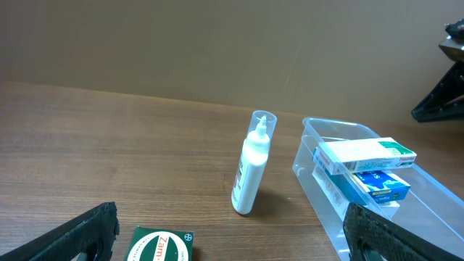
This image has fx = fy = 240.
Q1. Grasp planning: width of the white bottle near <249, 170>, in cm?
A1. 3.2 cm

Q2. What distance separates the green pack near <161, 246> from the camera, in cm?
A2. 22.8 cm

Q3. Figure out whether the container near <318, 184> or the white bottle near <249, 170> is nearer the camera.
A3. the white bottle

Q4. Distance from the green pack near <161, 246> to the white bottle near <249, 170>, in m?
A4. 0.121 m

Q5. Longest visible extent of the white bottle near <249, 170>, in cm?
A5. 13.9 cm

